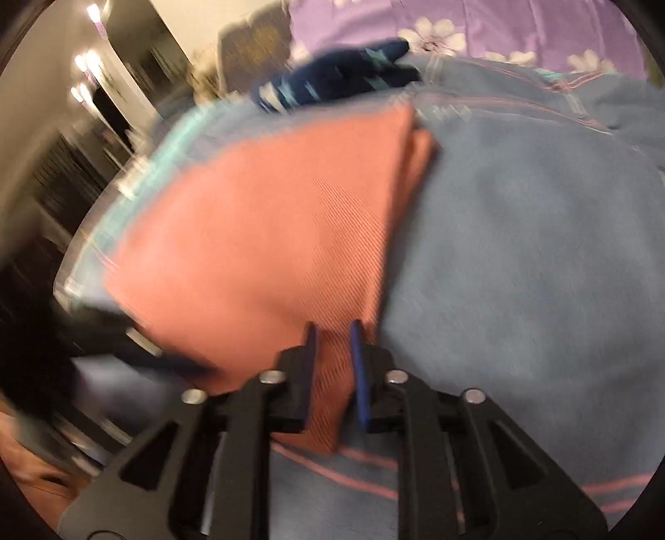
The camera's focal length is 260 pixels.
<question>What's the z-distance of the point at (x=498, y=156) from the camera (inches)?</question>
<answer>I'd estimate 5.7 inches.</answer>
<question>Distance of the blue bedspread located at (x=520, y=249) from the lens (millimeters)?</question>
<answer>105 millimeters or so.</answer>
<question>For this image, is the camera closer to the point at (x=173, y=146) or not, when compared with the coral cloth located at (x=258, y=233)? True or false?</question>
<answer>False</answer>
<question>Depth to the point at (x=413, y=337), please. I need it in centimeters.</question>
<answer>Its depth is about 10.7 centimeters.</answer>
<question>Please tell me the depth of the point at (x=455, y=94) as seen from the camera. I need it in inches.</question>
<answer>The depth is 9.2 inches.</answer>
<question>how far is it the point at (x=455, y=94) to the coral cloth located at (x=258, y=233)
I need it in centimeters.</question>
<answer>It comes to 27.8 centimeters.</answer>
